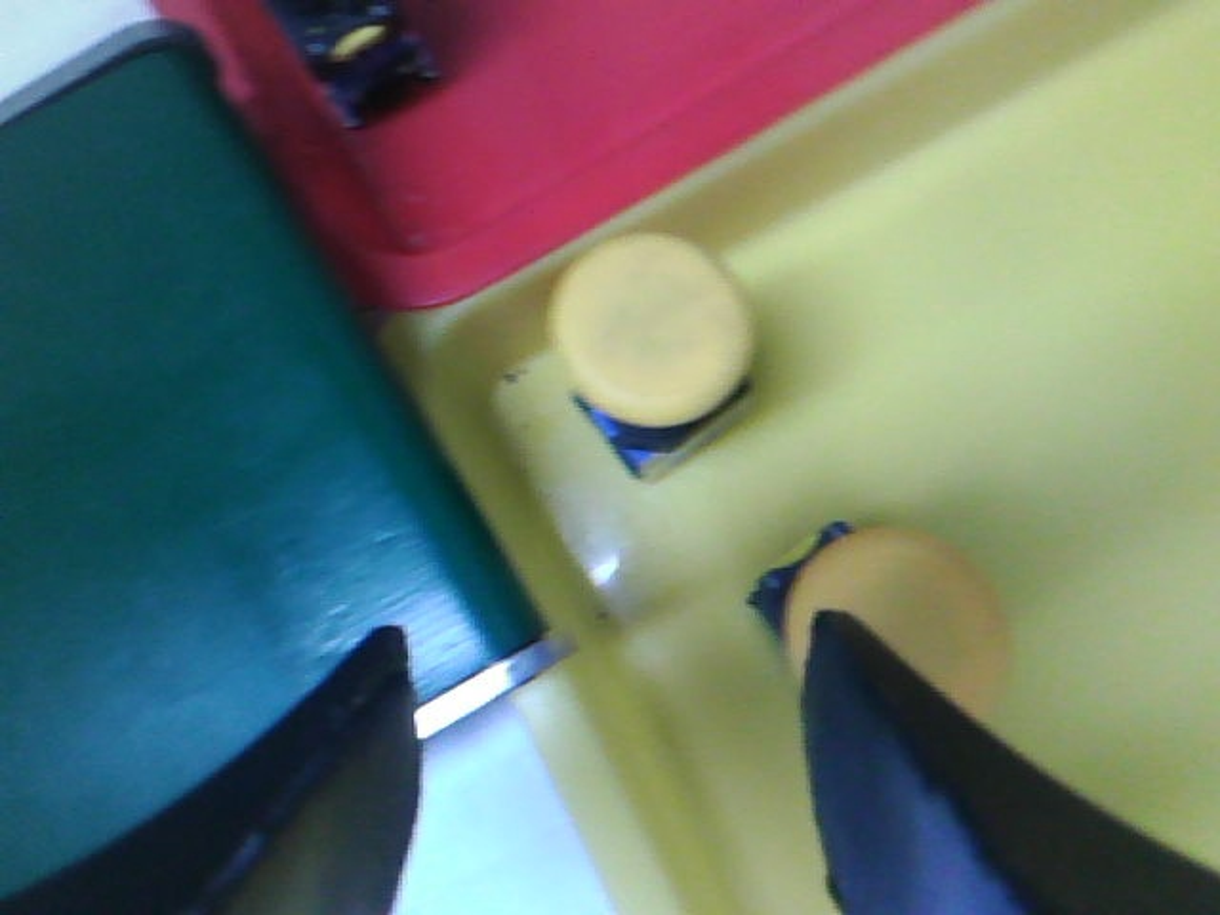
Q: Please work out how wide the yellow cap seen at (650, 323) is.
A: I'd estimate 1.4in.
